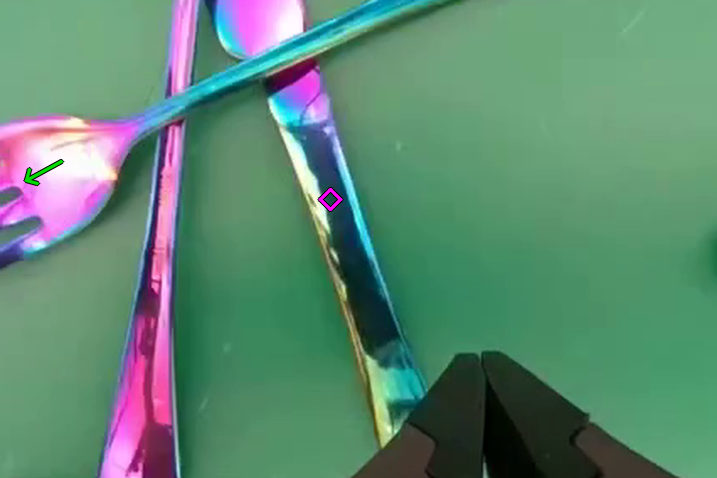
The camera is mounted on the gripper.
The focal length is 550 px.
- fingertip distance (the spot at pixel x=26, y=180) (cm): 11
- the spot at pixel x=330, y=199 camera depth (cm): 13
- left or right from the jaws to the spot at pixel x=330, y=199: left
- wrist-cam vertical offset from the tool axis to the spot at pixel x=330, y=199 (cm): up by 3
